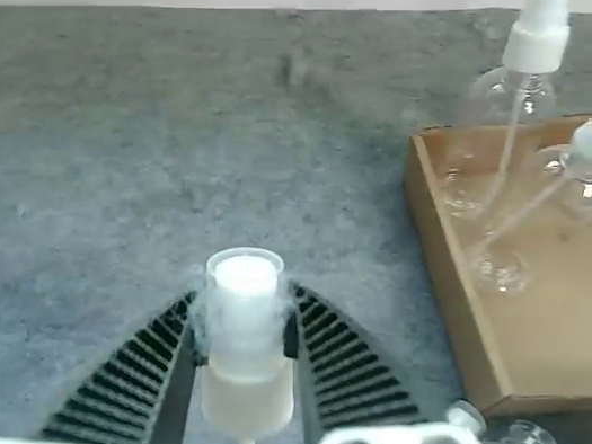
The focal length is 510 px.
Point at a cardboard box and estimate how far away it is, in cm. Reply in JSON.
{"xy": [523, 344], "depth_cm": 26.8}
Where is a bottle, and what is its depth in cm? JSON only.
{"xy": [514, 96], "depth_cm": 23.9}
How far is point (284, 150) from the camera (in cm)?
34.6
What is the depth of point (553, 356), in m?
0.26
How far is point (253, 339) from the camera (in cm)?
12.4
